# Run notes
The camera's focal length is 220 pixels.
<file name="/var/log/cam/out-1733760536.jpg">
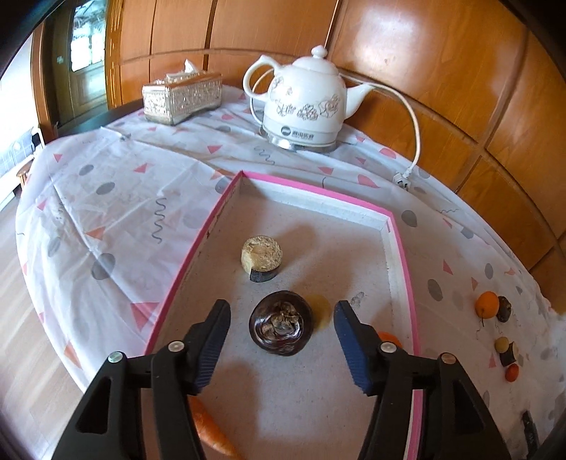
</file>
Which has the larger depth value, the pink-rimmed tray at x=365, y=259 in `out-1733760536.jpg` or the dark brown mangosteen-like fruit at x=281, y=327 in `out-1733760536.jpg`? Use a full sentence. Ranking the pink-rimmed tray at x=365, y=259 in `out-1733760536.jpg` and the dark brown mangosteen-like fruit at x=281, y=327 in `out-1733760536.jpg` by depth, the farther comes out as the pink-rimmed tray.
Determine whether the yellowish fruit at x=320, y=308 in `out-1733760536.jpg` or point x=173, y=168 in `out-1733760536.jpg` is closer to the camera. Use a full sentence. Between point x=173, y=168 in `out-1733760536.jpg` and the yellowish fruit at x=320, y=308 in `out-1733760536.jpg`, the nearer to the camera turns out to be the yellowish fruit at x=320, y=308 in `out-1733760536.jpg`.
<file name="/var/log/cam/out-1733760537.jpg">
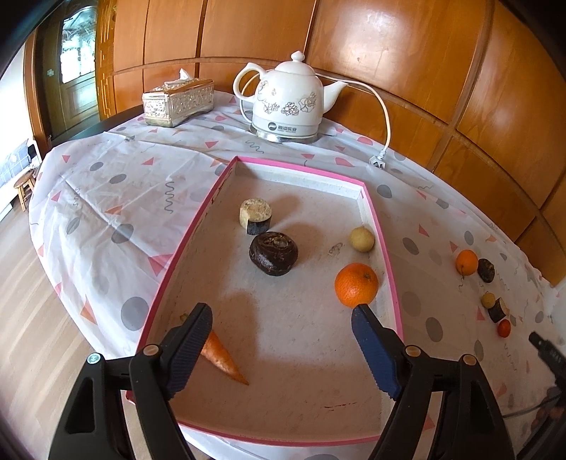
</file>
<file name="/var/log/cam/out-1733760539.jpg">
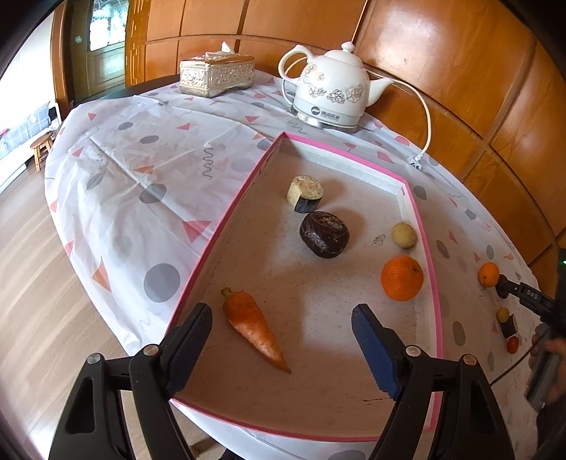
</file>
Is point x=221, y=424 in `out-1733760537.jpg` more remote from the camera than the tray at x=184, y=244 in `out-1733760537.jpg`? No.
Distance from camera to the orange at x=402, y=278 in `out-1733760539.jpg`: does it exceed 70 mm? Yes.
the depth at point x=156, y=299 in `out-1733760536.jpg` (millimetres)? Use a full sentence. Seen from the camera, point x=156, y=299 in `out-1733760536.jpg` lies at a depth of 150 mm.
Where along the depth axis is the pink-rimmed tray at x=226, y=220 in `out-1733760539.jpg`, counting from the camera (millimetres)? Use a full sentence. In camera coordinates, the pink-rimmed tray at x=226, y=220 in `out-1733760539.jpg` has a depth of 155 mm.
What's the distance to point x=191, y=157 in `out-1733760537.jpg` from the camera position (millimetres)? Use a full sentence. Point x=191, y=157 in `out-1733760537.jpg` sits 301 mm from the camera.
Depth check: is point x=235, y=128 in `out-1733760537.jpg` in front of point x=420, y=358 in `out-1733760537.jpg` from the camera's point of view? No.
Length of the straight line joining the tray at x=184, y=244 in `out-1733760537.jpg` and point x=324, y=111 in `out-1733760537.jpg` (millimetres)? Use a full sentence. The distance from the tray at x=184, y=244 in `out-1733760537.jpg` to point x=324, y=111 in `out-1733760537.jpg` is 382 mm.
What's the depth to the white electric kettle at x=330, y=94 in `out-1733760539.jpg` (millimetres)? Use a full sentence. Measured from the camera, the white electric kettle at x=330, y=94 in `out-1733760539.jpg` is 313 mm away.
